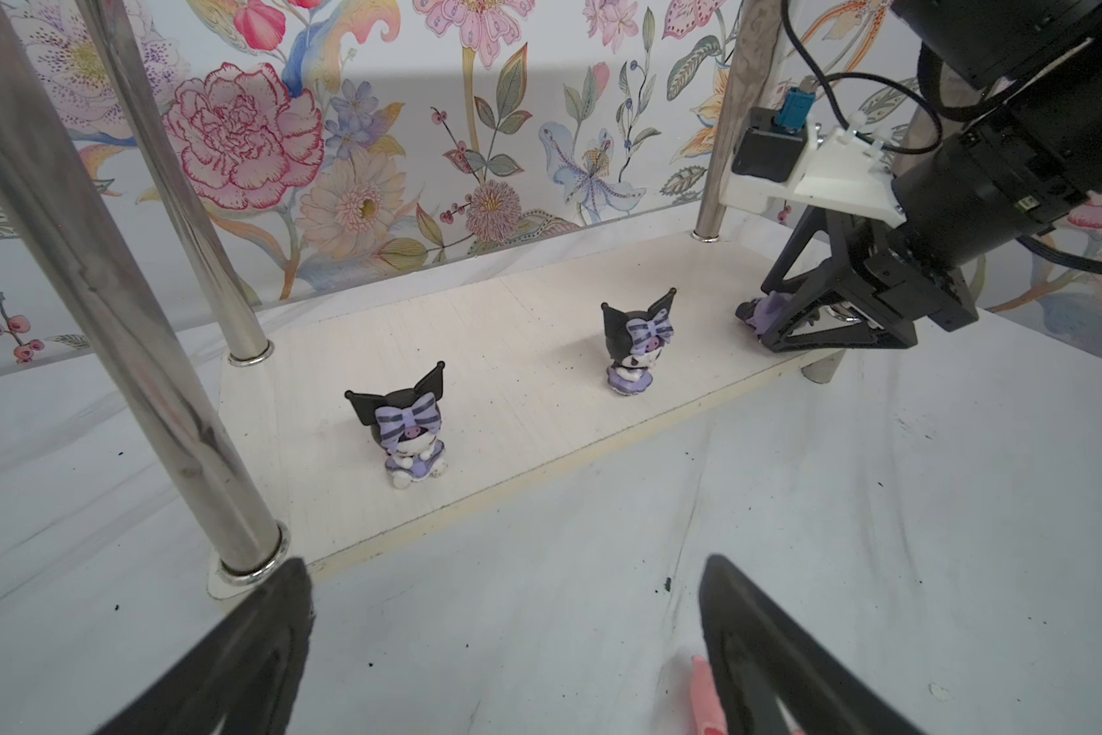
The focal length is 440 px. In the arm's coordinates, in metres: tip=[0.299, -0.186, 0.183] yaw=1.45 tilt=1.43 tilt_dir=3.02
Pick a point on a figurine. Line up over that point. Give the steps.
Figurine: pixel (402, 416)
Going straight down, the gripper lands: below the image
Error right in the image ≈ -0.049 m
Error up in the image ≈ 0.107 m
Image right, in the arm's axes = (cos(yaw), sin(yaw)) = (cos(1.45), sin(1.45)) = (0.121, 0.993)
Image up, in the arm's axes = (-sin(yaw), cos(yaw)) = (-0.993, 0.121)
Move = error right × image right + error up × image up = -0.049 × (0.121, 0.993) + 0.107 × (-0.993, 0.121) = (-0.112, -0.036) m
New position = tip + move = (0.299, -0.186) + (-0.112, -0.036) = (0.187, -0.222) m
Length of the move = √((-0.112)² + (-0.036)²) = 0.118 m
Lined up to begin with (within 0.02 m)? 0.118 ≥ 0.02, so no
